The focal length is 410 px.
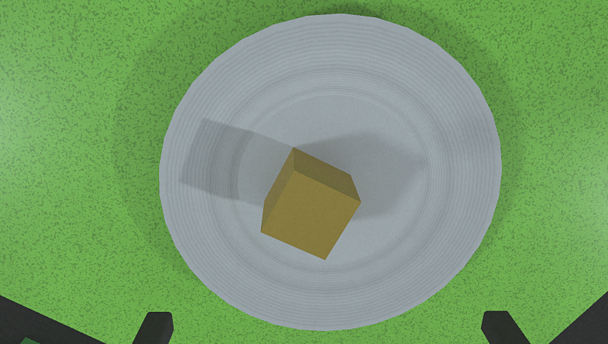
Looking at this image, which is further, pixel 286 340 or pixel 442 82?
pixel 286 340

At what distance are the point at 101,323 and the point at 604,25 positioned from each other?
1.118 ft

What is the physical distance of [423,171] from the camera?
233mm

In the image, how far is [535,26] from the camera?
0.693 ft

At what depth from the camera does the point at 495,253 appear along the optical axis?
0.852 ft

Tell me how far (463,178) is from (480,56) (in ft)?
0.214

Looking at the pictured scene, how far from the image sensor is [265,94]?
0.209 meters

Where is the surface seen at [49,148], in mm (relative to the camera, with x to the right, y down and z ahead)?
(-139, -13, 225)

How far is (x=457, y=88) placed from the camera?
0.675 feet

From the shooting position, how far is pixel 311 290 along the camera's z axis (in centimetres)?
25.2

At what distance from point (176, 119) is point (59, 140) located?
2.86 inches

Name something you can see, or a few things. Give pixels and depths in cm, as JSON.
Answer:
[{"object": "cube", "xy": [309, 204], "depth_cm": 19.8}, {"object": "plate", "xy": [354, 125], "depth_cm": 22.2}]

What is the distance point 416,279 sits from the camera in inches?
9.77

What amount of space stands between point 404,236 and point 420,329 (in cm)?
7.9

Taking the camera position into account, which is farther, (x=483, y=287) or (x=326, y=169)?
(x=483, y=287)

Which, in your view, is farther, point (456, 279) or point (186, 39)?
point (456, 279)

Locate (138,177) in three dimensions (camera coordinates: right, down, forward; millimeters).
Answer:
(-94, 3, 232)

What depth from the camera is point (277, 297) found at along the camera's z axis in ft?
0.820
